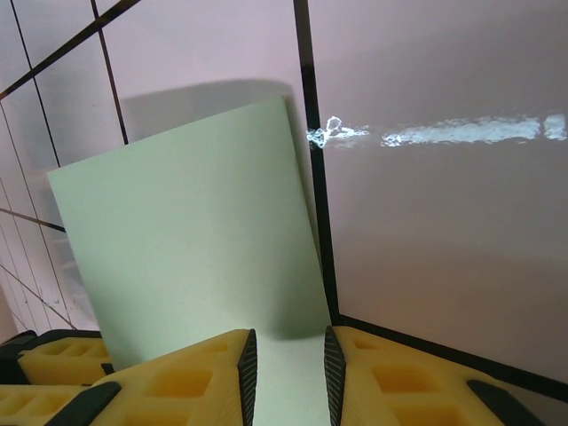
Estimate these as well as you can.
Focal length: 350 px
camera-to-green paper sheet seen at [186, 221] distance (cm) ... 10.9
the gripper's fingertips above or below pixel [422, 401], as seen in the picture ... above
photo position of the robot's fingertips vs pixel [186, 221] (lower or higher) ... lower
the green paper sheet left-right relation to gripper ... left
